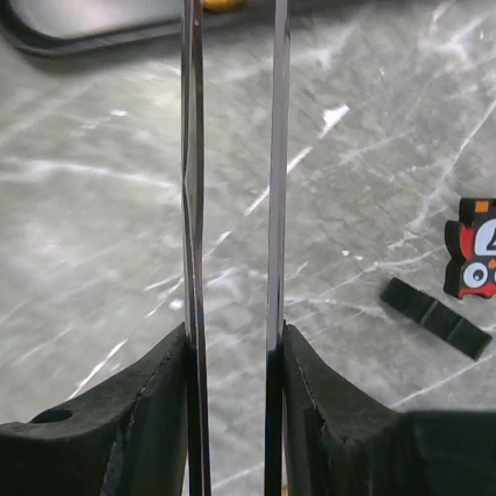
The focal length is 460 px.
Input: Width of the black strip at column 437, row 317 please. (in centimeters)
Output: 1.7
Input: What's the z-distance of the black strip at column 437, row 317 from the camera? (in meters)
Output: 0.265
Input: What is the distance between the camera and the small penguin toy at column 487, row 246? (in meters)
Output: 0.311
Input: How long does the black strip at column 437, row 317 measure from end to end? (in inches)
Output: 2.8
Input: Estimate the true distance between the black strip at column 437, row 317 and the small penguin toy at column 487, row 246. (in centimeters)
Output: 8.3
